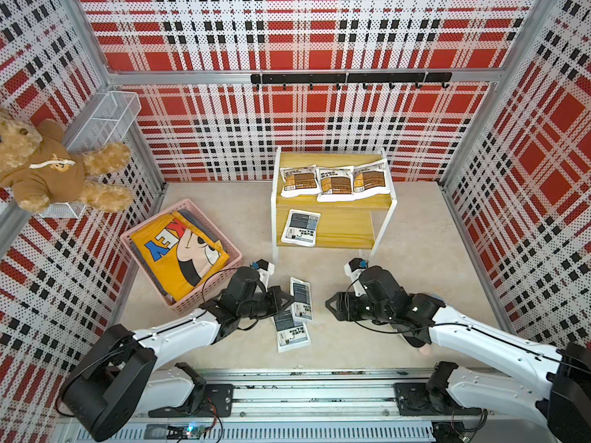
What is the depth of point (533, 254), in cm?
83.5
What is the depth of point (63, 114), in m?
0.76
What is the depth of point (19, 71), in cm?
63.6
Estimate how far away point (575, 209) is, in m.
0.71
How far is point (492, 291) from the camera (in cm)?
98.9
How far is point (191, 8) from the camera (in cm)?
78.8
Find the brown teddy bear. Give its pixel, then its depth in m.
(39, 164), 0.556 m
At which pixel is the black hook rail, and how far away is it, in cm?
(417, 78), 90.6 cm
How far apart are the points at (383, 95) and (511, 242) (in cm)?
60.7
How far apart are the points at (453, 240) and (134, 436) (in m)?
1.09
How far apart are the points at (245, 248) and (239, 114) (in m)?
0.47
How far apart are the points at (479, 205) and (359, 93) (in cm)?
58.4
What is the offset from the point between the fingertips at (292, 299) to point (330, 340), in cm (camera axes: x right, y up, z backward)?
10.4, -10.8, 1.5
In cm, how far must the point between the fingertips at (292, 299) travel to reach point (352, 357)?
22.1
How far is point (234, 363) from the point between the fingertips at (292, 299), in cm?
22.6
